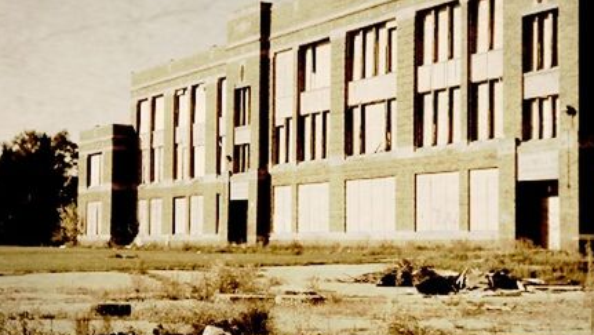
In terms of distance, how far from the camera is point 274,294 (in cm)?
1774

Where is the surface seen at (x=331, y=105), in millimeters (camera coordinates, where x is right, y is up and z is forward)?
(1474, 2644, 39628)

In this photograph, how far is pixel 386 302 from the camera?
1668cm

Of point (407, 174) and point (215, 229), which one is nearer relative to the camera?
point (407, 174)

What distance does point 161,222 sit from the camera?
5481 centimetres

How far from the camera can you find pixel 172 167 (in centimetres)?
5466

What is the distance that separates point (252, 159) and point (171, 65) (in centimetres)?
1255

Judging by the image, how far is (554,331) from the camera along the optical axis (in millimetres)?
12399

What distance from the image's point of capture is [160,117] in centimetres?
5734

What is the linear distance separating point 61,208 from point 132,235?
9097 millimetres

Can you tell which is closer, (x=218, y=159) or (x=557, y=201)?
(x=557, y=201)

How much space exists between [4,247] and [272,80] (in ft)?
62.6

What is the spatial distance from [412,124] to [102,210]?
30.9 meters

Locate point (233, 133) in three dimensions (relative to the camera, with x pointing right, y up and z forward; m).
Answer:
(-3.17, 1.74, 47.11)

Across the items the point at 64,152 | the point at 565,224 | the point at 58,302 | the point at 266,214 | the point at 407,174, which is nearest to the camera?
the point at 58,302

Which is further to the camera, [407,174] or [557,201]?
[407,174]

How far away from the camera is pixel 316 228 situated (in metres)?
40.1

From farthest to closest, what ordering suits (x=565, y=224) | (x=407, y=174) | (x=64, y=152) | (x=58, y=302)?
(x=64, y=152)
(x=407, y=174)
(x=565, y=224)
(x=58, y=302)

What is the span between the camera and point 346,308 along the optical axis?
16011 millimetres

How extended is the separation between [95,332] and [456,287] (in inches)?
363

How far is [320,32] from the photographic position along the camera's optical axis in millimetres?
40669

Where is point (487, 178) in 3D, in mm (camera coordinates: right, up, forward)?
(6383, -370, 30931)

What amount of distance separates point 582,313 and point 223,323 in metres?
5.75
